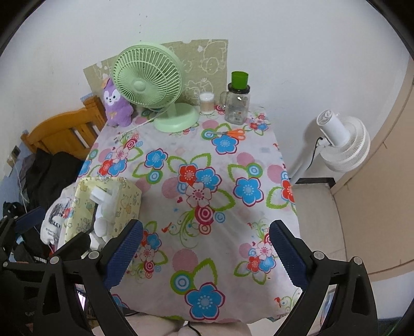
Prompt: Could you figure out which of pixel x=251, y=183 and pixel x=242, y=276 is farther away?
Response: pixel x=251, y=183

Prompt: Is the floral-clothed desk seen at x=212, y=248 nearer the camera than pixel x=224, y=72 is? Reply YES or NO.
Response: YES

Prompt: How far into the scene is pixel x=187, y=260, counting from the camera?
Response: 316 mm

Prompt: Which is further into the scene, pixel x=106, y=156 or pixel x=197, y=231?
Response: pixel x=106, y=156

Prompt: Tell me the distance from the viewpoint to pixel x=286, y=129.
Response: 720 mm

Prompt: Using depth, how far is the floral-clothed desk seen at x=212, y=248 from pixel x=197, y=231?
Response: 51 mm

Prompt: Now find how far pixel x=242, y=276 is from pixel x=286, y=129.
Response: 713 mm

Prompt: Give an estimate of the distance between pixel x=187, y=260 and pixel x=106, y=156.
Response: 454 mm

